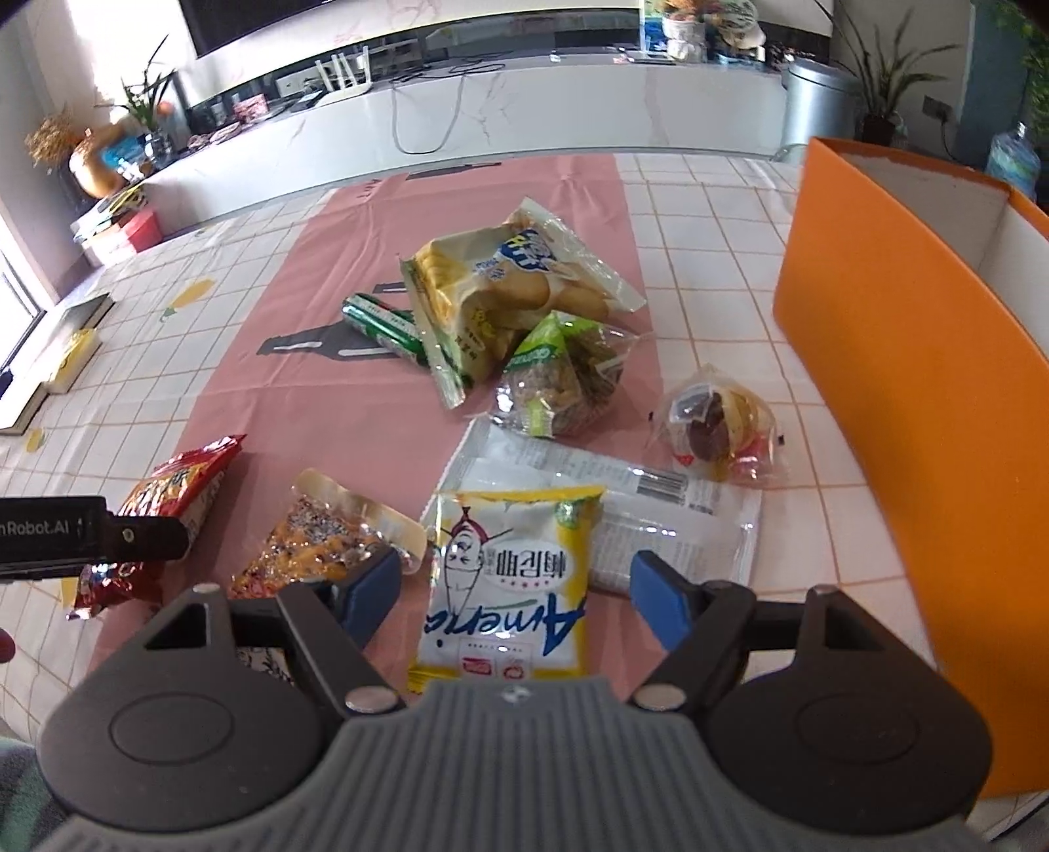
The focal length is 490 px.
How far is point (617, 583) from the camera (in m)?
0.180
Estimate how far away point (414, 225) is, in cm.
37.8
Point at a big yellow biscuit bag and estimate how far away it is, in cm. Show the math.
Position in the image: (511, 554)
Edges: (430, 580), (586, 598)
Size in pixels = √((586 − 430)² + (598 − 580)²) = 157 px
Physical size ≈ 5.7 cm
Depth = focal length × physical size ÷ size in pixels = 490 × 5.7 ÷ 157 = 17.8 cm
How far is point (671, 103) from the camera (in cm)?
127.3
